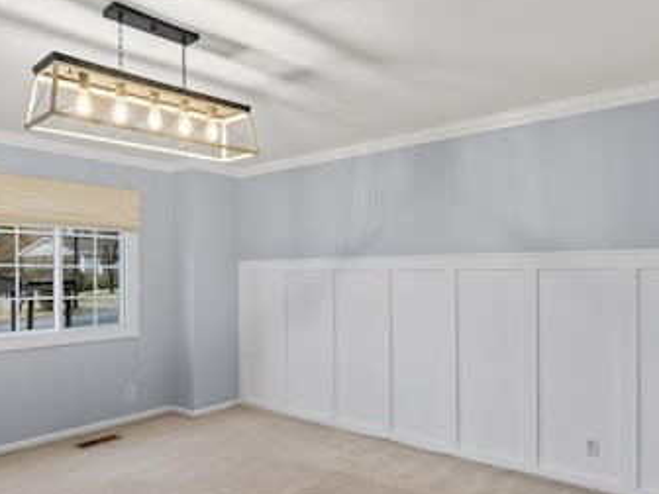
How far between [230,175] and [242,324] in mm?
1547

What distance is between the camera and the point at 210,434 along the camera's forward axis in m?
4.64

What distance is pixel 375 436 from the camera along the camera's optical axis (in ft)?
15.4

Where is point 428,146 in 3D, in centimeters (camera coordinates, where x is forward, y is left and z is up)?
(452, -75, 78)

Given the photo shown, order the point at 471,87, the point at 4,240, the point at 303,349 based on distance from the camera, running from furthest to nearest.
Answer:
the point at 303,349 → the point at 4,240 → the point at 471,87

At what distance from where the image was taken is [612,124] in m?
3.76

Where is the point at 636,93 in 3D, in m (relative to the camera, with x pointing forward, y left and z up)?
(3.63, -1.83, 0.92)

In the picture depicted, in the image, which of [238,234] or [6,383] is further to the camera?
[238,234]

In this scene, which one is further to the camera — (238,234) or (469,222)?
(238,234)

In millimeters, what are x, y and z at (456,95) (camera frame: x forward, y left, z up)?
(3634, -768, 944)

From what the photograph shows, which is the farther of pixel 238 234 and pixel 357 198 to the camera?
pixel 238 234

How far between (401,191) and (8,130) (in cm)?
311

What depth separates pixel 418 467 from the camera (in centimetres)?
401

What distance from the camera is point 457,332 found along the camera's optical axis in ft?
14.1

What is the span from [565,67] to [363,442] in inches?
120

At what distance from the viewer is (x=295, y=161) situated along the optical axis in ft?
17.4

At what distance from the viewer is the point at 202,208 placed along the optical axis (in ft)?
17.9

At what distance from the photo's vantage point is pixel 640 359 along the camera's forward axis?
11.7 feet

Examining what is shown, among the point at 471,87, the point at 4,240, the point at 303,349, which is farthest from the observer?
the point at 303,349

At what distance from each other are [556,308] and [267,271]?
269 cm

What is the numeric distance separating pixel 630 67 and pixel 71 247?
166 inches

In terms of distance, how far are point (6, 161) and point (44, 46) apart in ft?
6.52

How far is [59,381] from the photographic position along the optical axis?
4.45m
